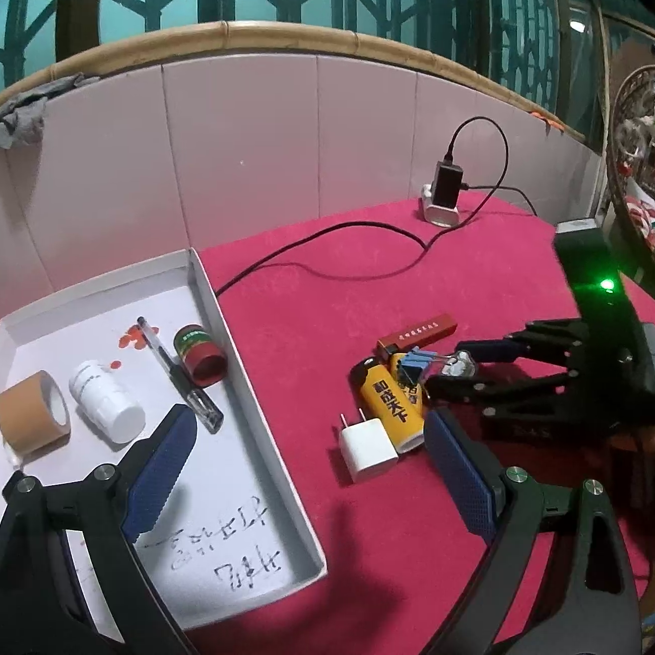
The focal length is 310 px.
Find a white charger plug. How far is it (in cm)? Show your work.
Position in the image: (367, 449)
Endpoints: (341, 452), (386, 433)
Apparent size = sqrt((386 - 341)**2 + (452 - 433)**2) = 49 px
True size ~ 2.8 cm
Depth = focal length * true size / apparent size = 310 * 2.8 / 49 = 17.7 cm
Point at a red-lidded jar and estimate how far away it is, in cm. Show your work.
Position in the image: (201, 353)
Endpoints: (182, 366), (217, 343)
Apparent size = sqrt((217 - 182)**2 + (366 - 343)**2) = 42 px
True size ~ 2.9 cm
Depth = focal length * true size / apparent size = 310 * 2.9 / 42 = 21.4 cm
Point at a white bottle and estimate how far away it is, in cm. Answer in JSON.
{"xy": [108, 403], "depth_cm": 16.3}
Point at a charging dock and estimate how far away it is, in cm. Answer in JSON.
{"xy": [445, 202], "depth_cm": 41.7}
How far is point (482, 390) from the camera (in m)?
0.165
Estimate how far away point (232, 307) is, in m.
0.294
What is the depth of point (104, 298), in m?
0.276
